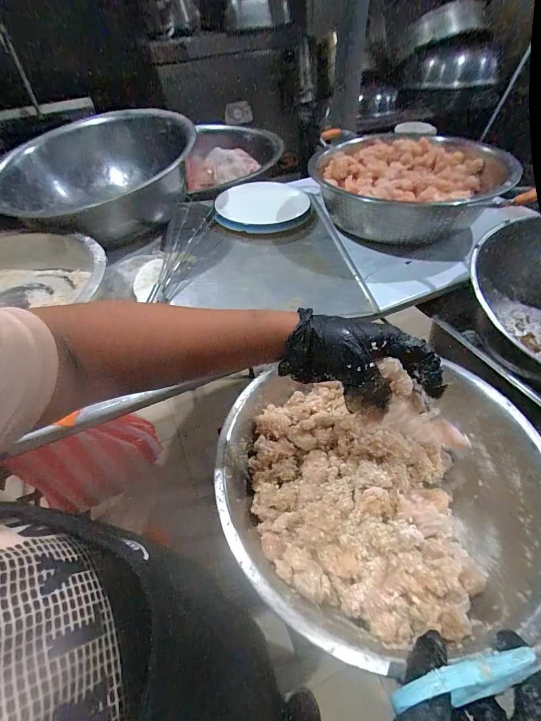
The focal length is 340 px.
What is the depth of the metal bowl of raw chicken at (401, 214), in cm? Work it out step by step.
Edges: (308, 172), (522, 172)
Real span: about 41.4 cm
Span in the image = 522 - 308 = 214 px
Distance = focal length * real span / span in the image = 340 * 41.4 / 214 = 65.8 cm
